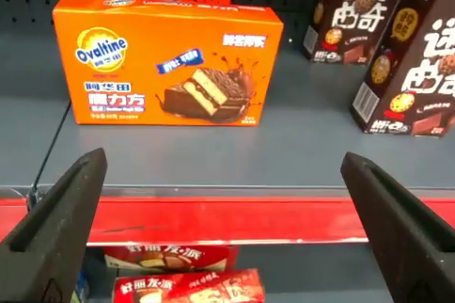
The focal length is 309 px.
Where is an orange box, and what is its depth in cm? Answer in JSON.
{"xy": [168, 61], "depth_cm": 25.4}
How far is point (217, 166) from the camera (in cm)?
26.0
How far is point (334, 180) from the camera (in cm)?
26.0
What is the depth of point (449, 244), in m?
0.079
